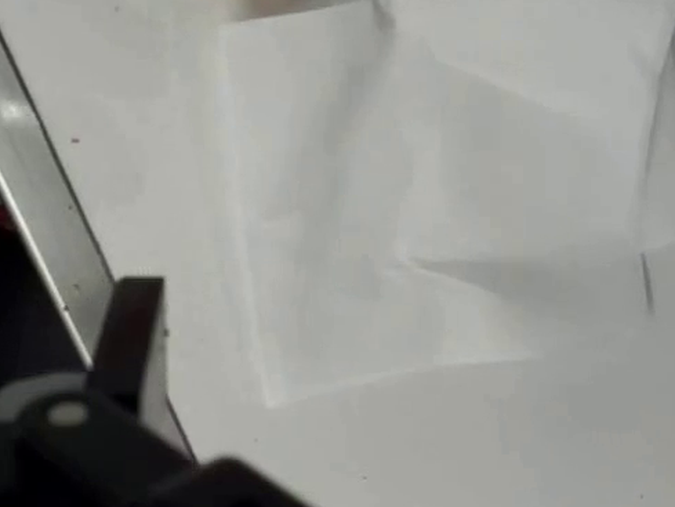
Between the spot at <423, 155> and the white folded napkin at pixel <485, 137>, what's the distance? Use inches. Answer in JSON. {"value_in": 0.7}
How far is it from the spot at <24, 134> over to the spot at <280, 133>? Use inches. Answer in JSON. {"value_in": 2.7}
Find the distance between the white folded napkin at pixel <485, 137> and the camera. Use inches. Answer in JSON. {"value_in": 11.4}
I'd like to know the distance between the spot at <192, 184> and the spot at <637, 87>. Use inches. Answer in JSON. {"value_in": 5.0}
